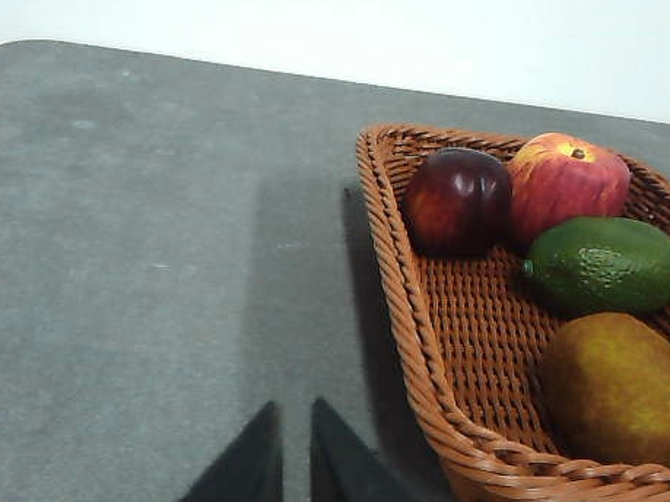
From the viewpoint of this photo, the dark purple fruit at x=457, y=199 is 37.1 cm away.
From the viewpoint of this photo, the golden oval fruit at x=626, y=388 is 25.7 cm away.
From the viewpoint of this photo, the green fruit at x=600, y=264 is 34.3 cm away.
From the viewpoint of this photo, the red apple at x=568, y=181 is 38.1 cm away.
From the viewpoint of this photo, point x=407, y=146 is 43.9 cm away.
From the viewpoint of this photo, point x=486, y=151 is 43.9 cm away.
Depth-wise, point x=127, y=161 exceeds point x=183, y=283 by 11.6 cm.
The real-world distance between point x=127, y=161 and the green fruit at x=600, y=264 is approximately 31.7 cm.
